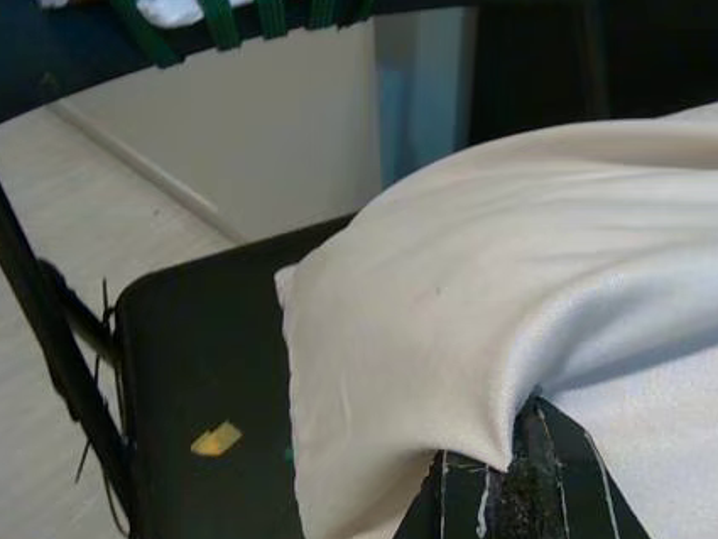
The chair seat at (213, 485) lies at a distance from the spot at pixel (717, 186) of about 37.9 cm.
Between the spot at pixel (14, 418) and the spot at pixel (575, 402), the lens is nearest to the spot at pixel (575, 402).
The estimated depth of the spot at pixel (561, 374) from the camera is 10.1 cm.
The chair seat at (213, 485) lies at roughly 45.0 cm from the camera.
